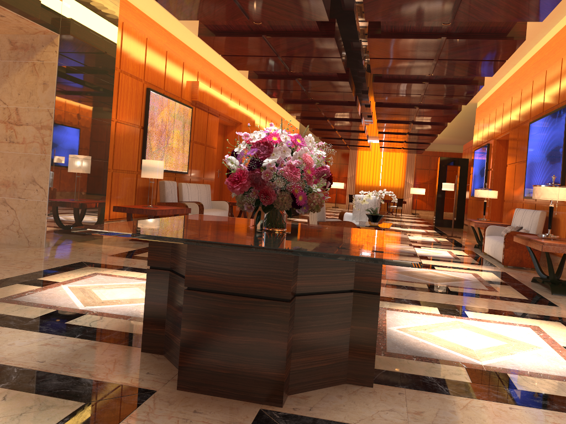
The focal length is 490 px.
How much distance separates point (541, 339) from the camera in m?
3.72

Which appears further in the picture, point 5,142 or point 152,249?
point 5,142

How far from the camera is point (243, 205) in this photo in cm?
279

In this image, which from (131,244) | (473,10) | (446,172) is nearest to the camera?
(473,10)

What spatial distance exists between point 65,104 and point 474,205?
12.0 metres

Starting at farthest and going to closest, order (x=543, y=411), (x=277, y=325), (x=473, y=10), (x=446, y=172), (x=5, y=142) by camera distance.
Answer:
(x=446, y=172) > (x=5, y=142) > (x=473, y=10) > (x=543, y=411) > (x=277, y=325)

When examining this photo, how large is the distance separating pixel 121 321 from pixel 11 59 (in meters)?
4.69

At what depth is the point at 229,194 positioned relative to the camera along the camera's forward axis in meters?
14.0

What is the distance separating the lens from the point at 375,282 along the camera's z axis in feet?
8.36

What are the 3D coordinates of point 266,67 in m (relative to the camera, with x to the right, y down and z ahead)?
(-0.33, -2.41, 9.44)

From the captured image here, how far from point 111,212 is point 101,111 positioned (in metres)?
1.65

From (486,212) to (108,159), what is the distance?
9.73m

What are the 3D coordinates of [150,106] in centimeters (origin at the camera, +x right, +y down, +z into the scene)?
(-237, -153, 877)

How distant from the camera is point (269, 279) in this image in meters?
2.25

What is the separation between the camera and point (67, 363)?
2.57m

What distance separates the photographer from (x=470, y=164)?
1987cm

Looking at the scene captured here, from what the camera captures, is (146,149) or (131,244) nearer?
(131,244)

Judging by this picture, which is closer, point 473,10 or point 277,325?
point 277,325

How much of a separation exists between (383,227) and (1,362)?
5.94m

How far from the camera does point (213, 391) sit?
231 centimetres

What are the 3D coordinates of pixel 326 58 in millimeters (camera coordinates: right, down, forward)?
(752, -2318, 8485)

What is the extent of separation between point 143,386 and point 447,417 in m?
1.44

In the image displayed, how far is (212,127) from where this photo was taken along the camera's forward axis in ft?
39.5
